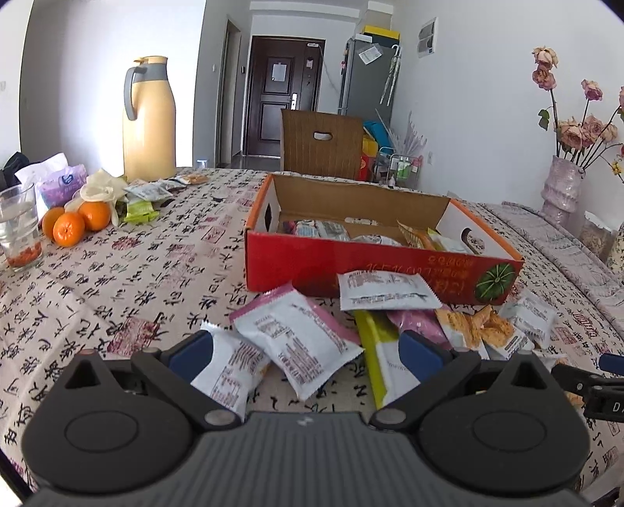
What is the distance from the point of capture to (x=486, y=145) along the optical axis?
1179 mm

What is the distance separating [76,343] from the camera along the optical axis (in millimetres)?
192

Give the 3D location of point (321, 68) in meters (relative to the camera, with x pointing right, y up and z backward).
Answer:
(0.235, 3.054, -3.901)

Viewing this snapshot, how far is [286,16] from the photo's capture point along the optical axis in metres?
3.380

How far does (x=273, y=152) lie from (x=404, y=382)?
15.738 ft

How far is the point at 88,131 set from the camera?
2.291 meters

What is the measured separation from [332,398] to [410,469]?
16.5 cm

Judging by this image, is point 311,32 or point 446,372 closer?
point 446,372

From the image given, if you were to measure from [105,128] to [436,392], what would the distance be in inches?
134.59

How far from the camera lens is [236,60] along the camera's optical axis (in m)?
3.251

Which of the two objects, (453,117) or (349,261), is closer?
(349,261)

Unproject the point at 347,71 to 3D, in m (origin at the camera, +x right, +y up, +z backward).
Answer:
(0.427, 1.978, -2.564)

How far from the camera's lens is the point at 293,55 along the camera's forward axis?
3798mm

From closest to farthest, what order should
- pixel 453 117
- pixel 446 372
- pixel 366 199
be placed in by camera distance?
pixel 446 372 < pixel 366 199 < pixel 453 117

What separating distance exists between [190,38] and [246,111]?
2308 millimetres

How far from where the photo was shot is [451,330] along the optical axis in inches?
8.59

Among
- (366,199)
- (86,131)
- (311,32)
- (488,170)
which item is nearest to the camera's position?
(366,199)

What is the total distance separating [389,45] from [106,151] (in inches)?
127.49

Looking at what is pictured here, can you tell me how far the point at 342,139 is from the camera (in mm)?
1236

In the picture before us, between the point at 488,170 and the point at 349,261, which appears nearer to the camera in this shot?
the point at 349,261

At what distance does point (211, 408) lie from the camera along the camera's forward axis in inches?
2.42

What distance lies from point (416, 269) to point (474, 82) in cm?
160.9

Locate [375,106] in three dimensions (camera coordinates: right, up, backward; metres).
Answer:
(0.733, 1.646, -2.733)
